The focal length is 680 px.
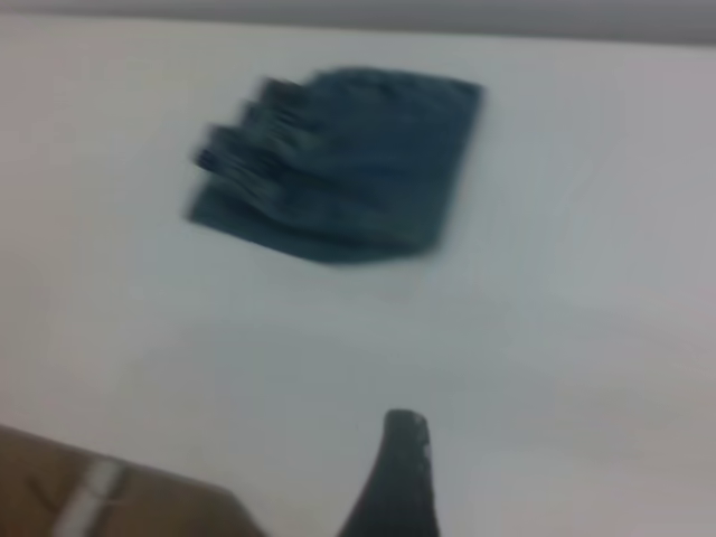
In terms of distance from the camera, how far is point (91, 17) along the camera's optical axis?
974mm

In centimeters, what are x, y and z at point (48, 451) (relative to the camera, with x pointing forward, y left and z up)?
(56.0, 24.7, -14.4)

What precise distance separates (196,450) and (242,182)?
272mm

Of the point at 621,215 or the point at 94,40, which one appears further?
the point at 94,40

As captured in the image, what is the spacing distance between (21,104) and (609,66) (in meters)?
0.709

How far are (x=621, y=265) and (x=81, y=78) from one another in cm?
69.7

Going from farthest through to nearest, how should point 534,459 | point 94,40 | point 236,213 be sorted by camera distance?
1. point 94,40
2. point 236,213
3. point 534,459

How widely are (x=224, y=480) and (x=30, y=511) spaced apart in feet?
0.495

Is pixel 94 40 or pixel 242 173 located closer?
pixel 242 173

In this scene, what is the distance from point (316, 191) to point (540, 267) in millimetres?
224

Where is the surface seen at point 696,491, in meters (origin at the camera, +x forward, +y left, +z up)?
(0.473, -0.237, -0.150)

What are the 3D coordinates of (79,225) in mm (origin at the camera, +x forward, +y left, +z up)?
(720, 286, 52)

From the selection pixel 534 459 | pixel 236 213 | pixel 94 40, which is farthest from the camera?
pixel 94 40

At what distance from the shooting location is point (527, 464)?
0.504m

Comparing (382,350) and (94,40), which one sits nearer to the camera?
(382,350)

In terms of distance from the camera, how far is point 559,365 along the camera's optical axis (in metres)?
0.542

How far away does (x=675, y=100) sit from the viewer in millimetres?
677

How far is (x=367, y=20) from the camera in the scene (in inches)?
34.43

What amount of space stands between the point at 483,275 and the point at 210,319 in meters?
0.249

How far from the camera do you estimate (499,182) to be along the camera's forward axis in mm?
660

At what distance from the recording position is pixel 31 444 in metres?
0.567

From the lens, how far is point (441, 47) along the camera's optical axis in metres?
0.799

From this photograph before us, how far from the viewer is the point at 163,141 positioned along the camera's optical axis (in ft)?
2.553
